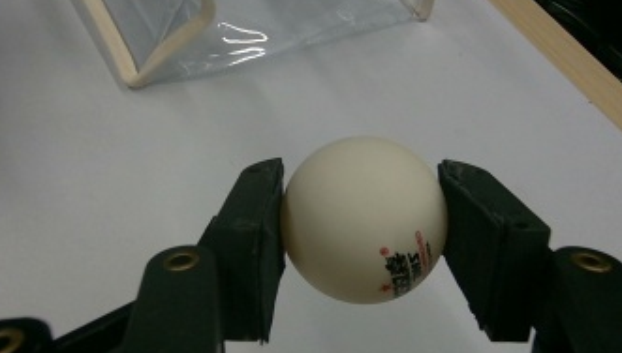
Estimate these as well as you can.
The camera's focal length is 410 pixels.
Which lies at a shorter distance from the camera: the spot at pixel x=485, y=350 or the spot at pixel x=604, y=211? spot at pixel x=485, y=350
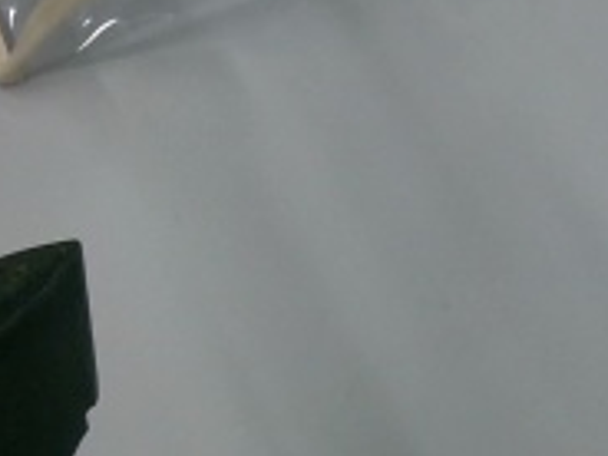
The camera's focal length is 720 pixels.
Which lies at a shorter distance from the camera: the spot at pixel x=114, y=371 or the spot at pixel x=540, y=133? spot at pixel x=114, y=371
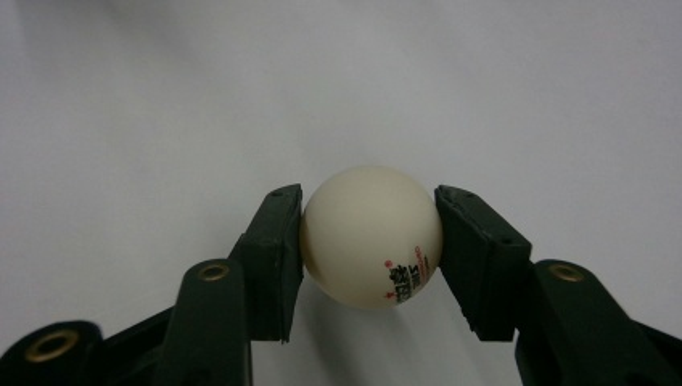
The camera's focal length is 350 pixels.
Which lies at a shorter distance from the camera: the spot at pixel x=549, y=39 or the spot at pixel x=460, y=177? spot at pixel x=460, y=177
